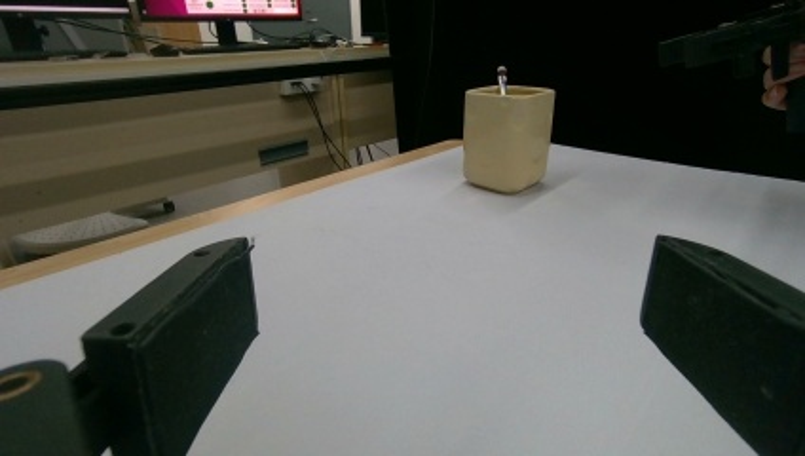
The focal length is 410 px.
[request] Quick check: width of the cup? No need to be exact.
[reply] 10 cm
